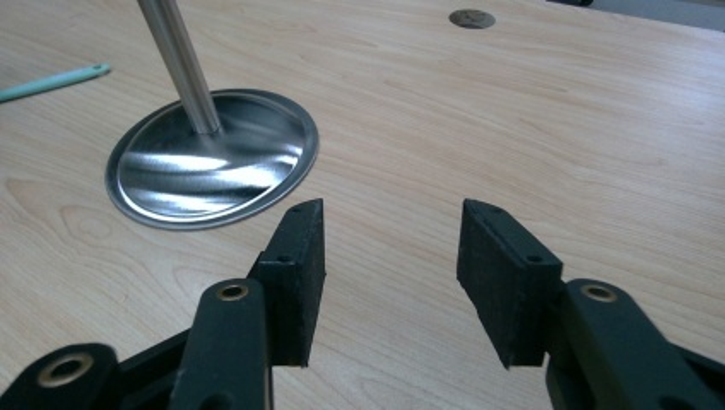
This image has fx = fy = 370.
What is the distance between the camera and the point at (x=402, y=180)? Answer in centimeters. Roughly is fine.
24 centimetres

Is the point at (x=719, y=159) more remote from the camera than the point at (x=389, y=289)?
Yes

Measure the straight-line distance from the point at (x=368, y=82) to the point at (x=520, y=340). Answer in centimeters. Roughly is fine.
28 centimetres

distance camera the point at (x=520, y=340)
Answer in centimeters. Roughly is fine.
8 centimetres

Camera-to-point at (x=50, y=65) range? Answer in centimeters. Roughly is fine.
35 centimetres

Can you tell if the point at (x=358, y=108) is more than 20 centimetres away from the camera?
Yes

